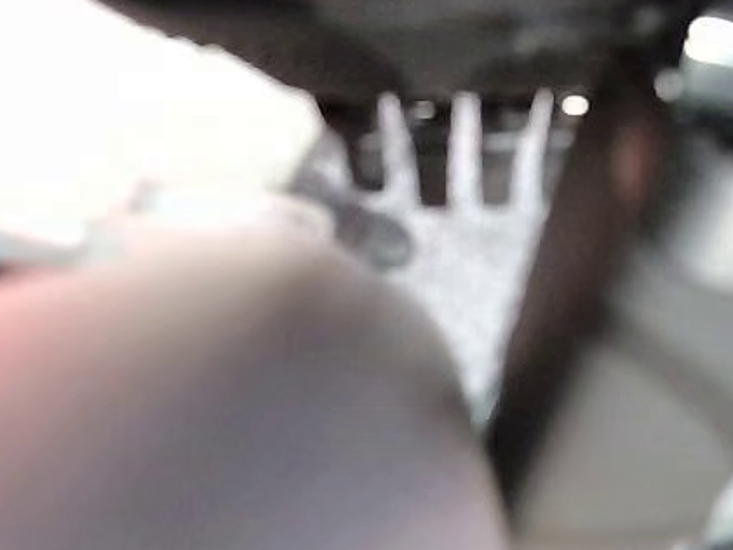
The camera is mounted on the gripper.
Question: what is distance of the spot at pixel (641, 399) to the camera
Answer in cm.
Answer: 5.7

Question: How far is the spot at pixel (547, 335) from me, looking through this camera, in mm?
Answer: 64

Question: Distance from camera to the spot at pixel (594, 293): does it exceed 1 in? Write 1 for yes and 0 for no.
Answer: 1

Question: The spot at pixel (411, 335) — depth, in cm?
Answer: 9.5

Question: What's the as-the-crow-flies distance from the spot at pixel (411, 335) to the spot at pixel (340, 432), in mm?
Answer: 29

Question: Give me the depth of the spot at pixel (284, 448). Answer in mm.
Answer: 66

